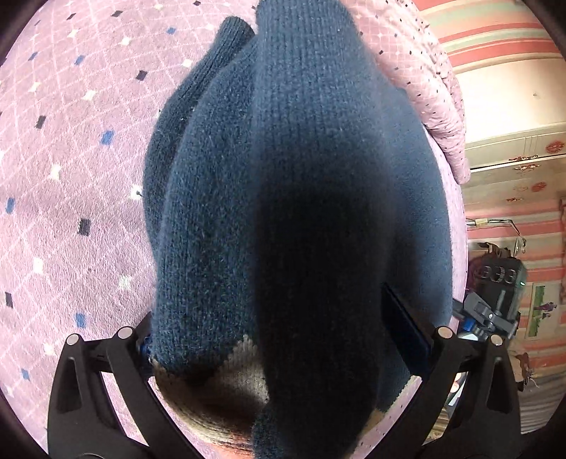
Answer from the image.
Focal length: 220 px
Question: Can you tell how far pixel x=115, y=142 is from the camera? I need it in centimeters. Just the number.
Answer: 8

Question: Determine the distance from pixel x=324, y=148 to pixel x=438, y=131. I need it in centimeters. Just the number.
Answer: 66

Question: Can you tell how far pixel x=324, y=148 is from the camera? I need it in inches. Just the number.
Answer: 3

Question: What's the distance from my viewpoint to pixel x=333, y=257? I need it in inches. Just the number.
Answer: 3

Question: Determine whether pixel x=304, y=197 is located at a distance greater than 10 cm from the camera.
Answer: No.

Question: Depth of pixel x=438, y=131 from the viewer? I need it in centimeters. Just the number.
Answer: 48

